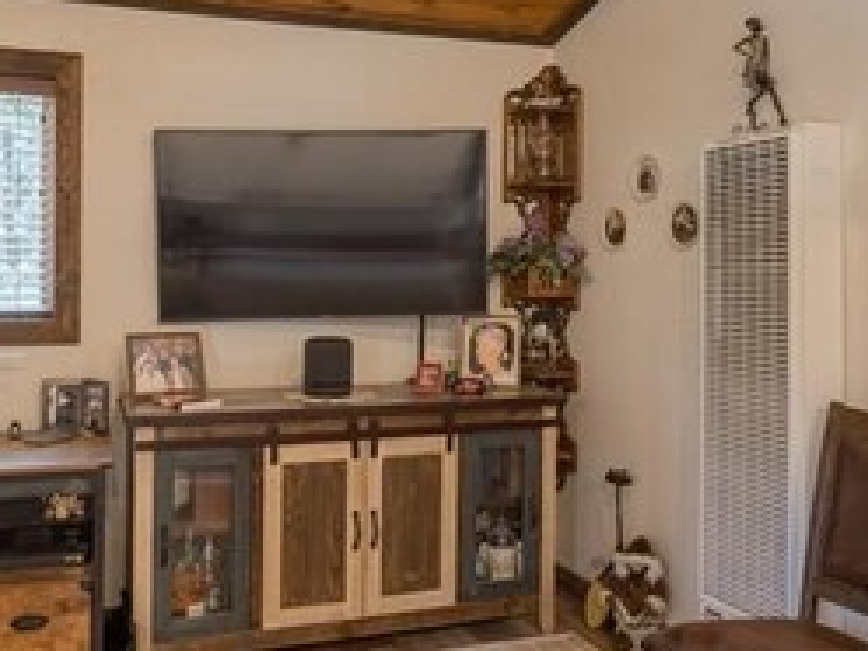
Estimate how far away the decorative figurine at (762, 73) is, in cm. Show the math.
Opposite edges: (751, 15), (767, 126)
Physical span ≈ 35.3 cm
Span in pixels = sqrt((767 - 751)^2 + (126 - 15)^2) = 112 px
Focal length ≈ 900 px
Distance = focal length * physical span / span in pixels = 900 * 35.3 / 112 = 283.7 cm
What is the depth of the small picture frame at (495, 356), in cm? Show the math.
Opposite edges: (491, 315), (492, 388)
Physical span ≈ 29.7 cm
Span in pixels = sqrt((492 - 491)^2 + (388 - 315)^2) = 73 px
Distance = focal length * physical span / span in pixels = 900 * 29.7 / 73 = 366.2 cm
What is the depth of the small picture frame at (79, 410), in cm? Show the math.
Opposite edges: (39, 406), (111, 406)
Physical span ≈ 26.2 cm
Span in pixels = 111 - 39 = 72 px
Distance = focal length * physical span / span in pixels = 900 * 26.2 / 72 = 327.5 cm
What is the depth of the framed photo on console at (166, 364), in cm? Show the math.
Opposite edges: (124, 364), (205, 364)
Physical span ≈ 30.3 cm
Span in pixels = 205 - 124 = 81 px
Distance = focal length * physical span / span in pixels = 900 * 30.3 / 81 = 336.7 cm
